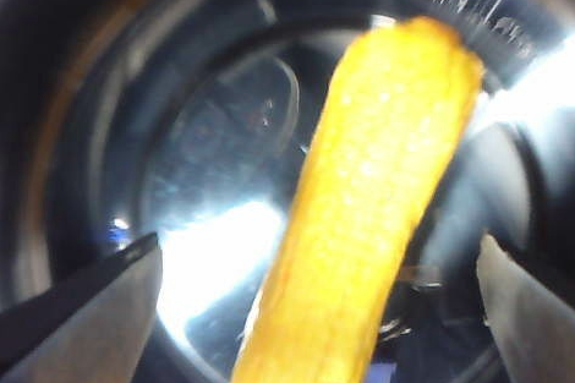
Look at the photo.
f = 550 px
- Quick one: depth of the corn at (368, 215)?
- Around 5.2 inches
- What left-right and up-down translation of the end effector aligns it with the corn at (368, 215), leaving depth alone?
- 0.4 inches to the right, 0.3 inches up
